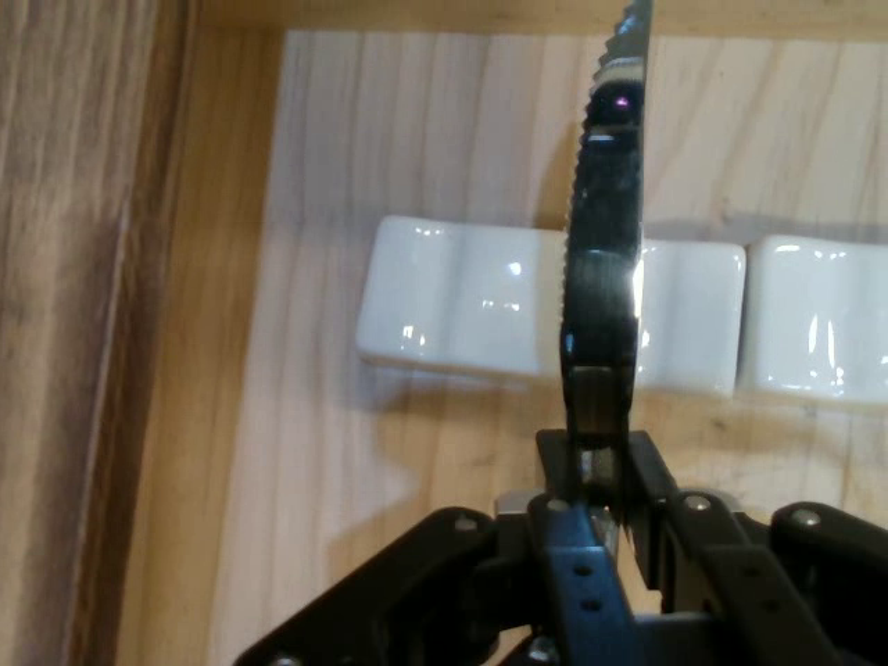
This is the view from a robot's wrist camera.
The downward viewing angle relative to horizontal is 78°.
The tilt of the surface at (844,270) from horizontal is 7°.
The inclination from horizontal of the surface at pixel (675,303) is 6°.
